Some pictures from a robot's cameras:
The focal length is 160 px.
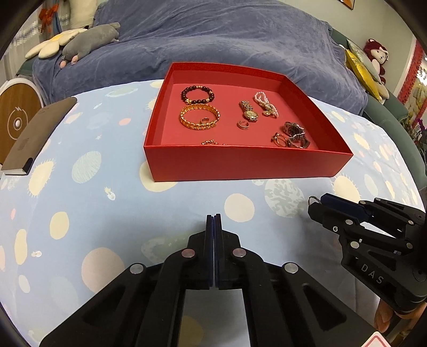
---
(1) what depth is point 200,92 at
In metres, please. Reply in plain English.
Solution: Close to 0.273 m.
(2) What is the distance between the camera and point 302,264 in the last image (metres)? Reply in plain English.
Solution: I'd say 0.126 m.
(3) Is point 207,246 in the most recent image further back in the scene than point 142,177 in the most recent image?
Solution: No
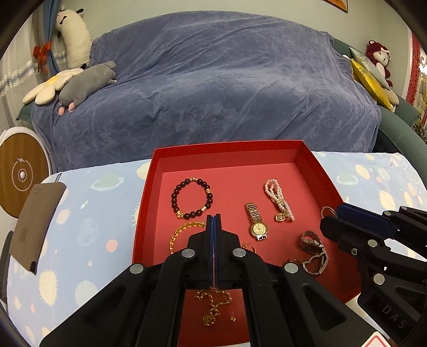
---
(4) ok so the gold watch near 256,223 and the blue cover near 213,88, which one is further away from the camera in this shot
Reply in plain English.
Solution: Looks like the blue cover.
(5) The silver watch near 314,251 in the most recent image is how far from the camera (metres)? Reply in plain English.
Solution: About 0.157 m.
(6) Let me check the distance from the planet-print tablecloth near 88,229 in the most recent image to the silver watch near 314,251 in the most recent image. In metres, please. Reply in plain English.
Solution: Straight line: 0.311 m.
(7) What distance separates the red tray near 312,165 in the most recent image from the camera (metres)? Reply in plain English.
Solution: Depth: 0.221 m.
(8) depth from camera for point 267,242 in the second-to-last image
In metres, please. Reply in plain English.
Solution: I'd say 0.137 m.
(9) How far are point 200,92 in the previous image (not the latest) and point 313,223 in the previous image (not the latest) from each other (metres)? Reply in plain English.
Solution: Roughly 0.274 m in a straight line.
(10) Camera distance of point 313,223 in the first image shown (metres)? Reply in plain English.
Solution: Looks like 0.152 m.
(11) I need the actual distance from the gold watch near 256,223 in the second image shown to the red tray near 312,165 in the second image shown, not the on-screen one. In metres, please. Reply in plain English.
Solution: It comes to 0.126 m.
